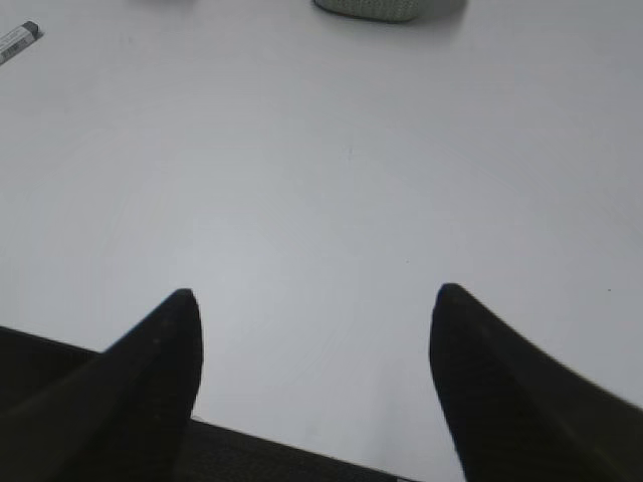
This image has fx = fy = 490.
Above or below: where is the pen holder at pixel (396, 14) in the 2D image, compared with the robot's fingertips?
above
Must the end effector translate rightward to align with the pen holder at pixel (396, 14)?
yes
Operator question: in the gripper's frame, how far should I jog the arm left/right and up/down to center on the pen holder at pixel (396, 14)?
right: 0.084 m, then up: 0.058 m
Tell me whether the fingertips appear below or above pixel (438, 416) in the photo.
above
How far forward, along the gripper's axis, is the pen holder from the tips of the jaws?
0.420 m
